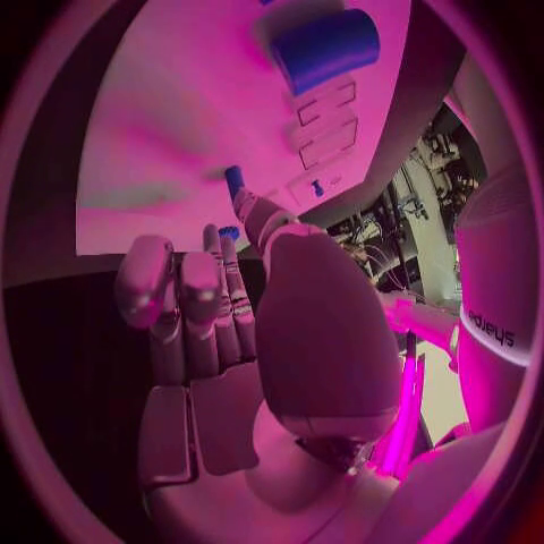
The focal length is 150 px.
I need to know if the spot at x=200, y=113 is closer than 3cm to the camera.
no
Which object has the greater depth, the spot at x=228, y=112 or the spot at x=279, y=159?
the spot at x=279, y=159
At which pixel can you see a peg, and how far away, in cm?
x=235, y=183, 13cm
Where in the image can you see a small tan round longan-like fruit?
can't see any small tan round longan-like fruit
